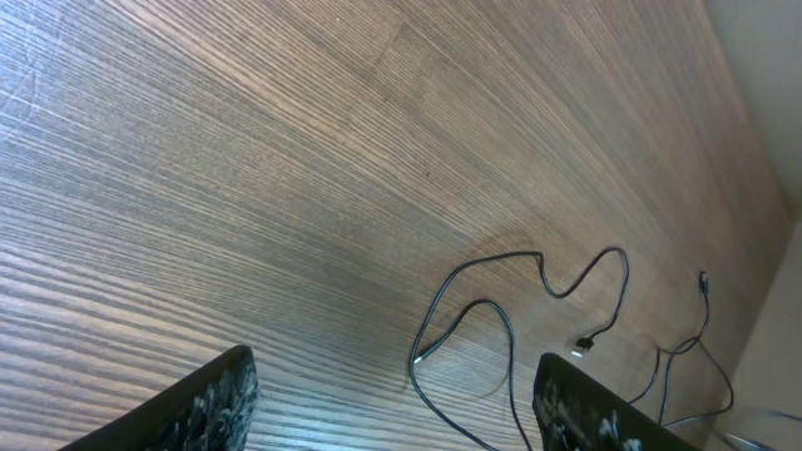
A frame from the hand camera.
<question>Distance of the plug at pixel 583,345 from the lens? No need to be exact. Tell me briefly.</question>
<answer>463mm.</answer>
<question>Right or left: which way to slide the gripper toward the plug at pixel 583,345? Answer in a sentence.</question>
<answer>That's right.</answer>
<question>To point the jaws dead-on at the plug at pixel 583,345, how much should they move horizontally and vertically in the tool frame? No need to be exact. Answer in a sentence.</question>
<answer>You'd move 208mm right and 254mm down.</answer>
